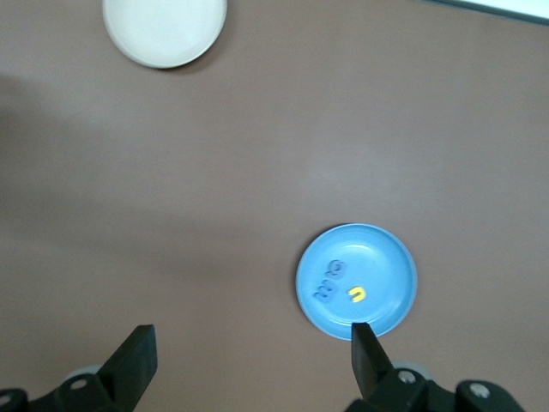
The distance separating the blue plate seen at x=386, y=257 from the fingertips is 444 mm.
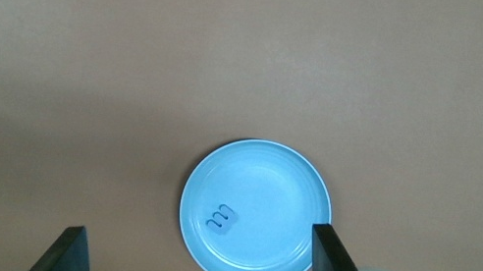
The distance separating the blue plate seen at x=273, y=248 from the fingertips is 382 mm.
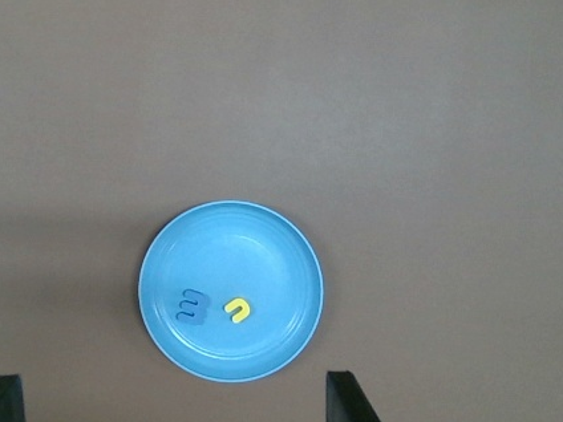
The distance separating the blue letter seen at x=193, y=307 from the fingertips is 406 mm.
